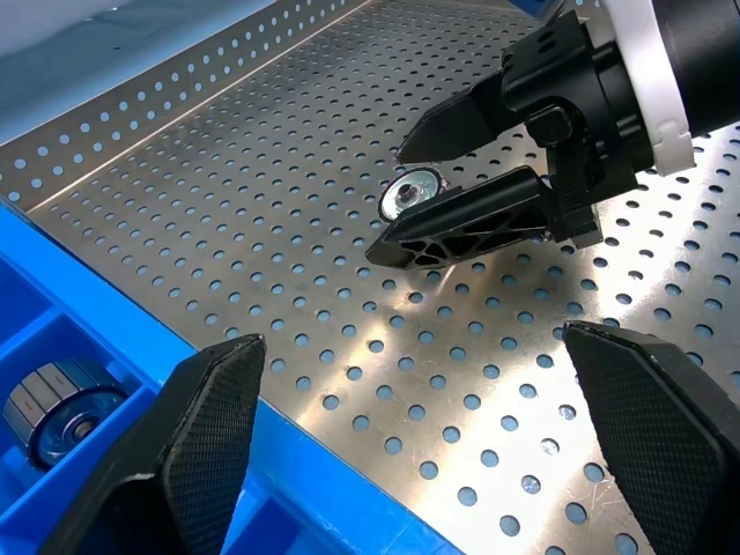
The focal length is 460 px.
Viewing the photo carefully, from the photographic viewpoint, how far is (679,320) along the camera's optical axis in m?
0.187

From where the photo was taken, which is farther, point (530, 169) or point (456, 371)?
point (456, 371)

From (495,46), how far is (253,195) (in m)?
0.232

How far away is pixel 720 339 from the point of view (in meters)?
0.180

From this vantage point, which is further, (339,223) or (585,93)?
(339,223)

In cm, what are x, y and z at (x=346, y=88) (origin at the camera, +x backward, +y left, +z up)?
(-34.7, 1.7, 14.9)

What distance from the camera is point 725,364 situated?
0.569ft

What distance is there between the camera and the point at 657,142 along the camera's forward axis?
12.9 centimetres

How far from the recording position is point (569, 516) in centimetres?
14.7

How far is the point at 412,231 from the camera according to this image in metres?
0.176

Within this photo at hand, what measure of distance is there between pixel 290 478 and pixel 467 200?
107 mm

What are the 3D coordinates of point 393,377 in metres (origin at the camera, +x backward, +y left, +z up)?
(-0.187, -0.011, -0.040)

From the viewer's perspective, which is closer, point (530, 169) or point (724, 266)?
point (530, 169)

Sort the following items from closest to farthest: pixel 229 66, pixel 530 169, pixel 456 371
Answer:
pixel 530 169 < pixel 456 371 < pixel 229 66

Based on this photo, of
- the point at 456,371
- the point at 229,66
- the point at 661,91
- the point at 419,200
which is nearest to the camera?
the point at 661,91

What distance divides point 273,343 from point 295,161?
140mm

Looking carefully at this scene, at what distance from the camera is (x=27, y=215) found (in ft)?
0.983

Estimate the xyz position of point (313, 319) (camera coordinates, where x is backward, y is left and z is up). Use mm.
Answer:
(-213, 25, -18)

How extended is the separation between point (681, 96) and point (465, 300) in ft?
0.365

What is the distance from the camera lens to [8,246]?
0.180m

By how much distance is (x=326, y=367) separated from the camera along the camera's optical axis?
7.71 inches

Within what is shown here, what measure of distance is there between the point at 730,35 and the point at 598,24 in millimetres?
33

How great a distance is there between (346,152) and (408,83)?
9.0 cm
